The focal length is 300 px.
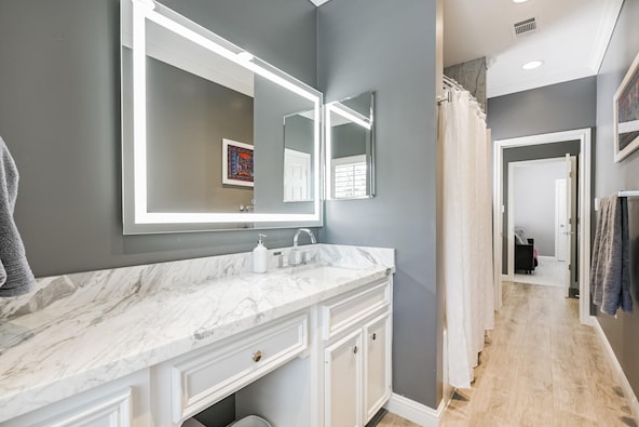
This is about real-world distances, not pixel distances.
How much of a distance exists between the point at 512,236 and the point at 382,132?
4.54 metres

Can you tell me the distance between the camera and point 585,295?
10.2 ft

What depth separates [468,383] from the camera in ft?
5.65

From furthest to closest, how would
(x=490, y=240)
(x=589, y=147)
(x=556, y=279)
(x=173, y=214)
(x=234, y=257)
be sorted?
1. (x=556, y=279)
2. (x=589, y=147)
3. (x=490, y=240)
4. (x=234, y=257)
5. (x=173, y=214)

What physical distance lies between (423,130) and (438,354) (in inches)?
48.1

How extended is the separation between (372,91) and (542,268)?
6.26 meters

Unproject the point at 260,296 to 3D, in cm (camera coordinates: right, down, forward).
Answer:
(-22, 31, 113)

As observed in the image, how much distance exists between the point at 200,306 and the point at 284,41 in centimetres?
164

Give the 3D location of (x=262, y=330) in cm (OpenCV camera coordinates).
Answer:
(-19, 39, 100)

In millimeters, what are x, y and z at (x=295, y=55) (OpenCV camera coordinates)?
(-156, -1010, 1959)

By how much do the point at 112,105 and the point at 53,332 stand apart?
80cm

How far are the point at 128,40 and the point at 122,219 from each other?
68 centimetres

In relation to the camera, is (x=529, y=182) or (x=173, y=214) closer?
(x=173, y=214)

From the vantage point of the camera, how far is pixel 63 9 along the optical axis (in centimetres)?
102

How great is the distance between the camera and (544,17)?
2283 mm

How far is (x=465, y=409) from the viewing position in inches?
69.2

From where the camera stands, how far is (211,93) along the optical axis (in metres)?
1.47

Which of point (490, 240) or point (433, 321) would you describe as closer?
point (433, 321)

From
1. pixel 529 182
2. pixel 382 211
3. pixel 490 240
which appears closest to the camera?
pixel 382 211

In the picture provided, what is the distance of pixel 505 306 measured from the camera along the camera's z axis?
3.74 m

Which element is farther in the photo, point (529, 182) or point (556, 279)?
point (529, 182)

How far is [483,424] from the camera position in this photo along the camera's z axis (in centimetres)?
162

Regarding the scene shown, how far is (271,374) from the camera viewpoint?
4.36 ft
